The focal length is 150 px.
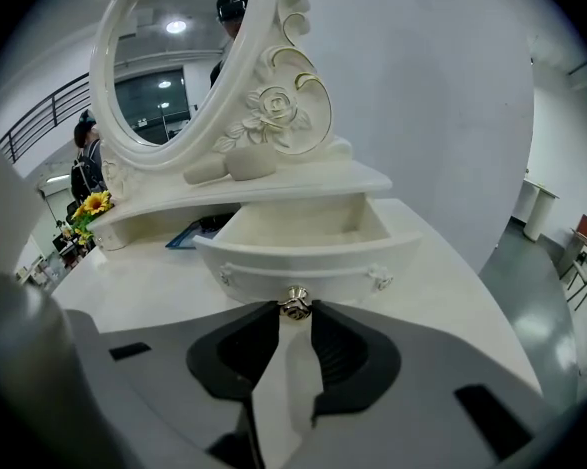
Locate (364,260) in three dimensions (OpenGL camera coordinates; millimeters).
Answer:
(49, -18, -99)

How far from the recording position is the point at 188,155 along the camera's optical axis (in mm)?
239

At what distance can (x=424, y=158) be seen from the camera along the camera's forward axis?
282mm

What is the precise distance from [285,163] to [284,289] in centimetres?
21.4

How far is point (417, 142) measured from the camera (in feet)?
0.90

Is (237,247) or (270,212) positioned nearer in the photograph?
(237,247)

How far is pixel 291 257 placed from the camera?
0.10 meters

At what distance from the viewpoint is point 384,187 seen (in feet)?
0.46

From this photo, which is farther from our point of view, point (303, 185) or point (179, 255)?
point (179, 255)

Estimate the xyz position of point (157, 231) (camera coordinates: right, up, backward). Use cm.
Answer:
(-34.0, 0.5, -30.4)

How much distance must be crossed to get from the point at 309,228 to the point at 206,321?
5.83 inches

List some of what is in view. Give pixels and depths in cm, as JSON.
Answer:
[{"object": "knob", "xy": [294, 303], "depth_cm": 10.4}, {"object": "drawer", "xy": [270, 258], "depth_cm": 10.2}]

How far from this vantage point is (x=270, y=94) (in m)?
0.18

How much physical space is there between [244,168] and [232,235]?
0.325 ft

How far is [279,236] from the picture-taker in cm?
19.6

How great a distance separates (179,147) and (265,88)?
0.634 feet

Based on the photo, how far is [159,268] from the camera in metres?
0.20

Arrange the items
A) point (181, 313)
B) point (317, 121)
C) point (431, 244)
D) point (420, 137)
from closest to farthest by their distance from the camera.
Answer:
point (181, 313) < point (431, 244) < point (317, 121) < point (420, 137)
